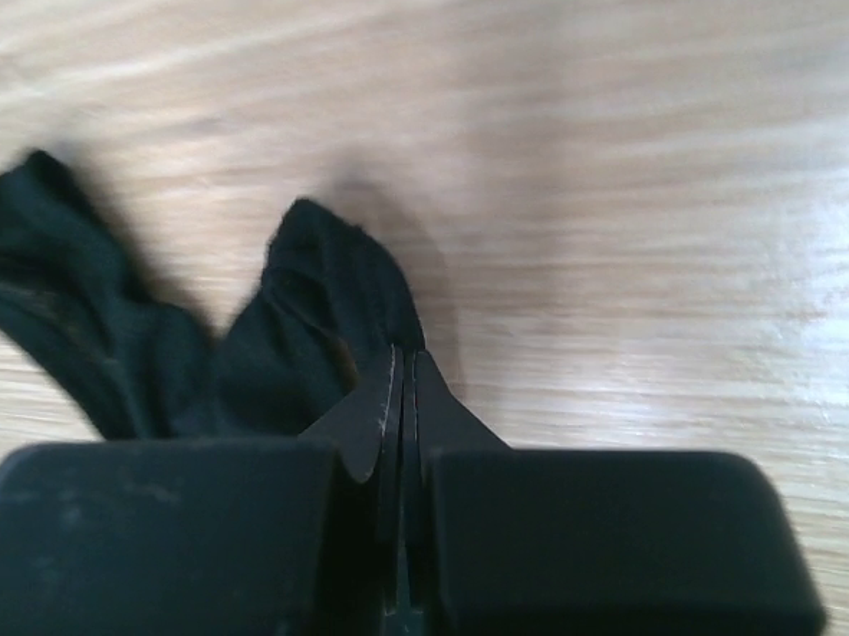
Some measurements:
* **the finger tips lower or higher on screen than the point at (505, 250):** lower
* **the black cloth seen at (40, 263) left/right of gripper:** left
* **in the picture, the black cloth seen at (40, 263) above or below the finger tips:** above
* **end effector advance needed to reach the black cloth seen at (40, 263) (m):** 0.06
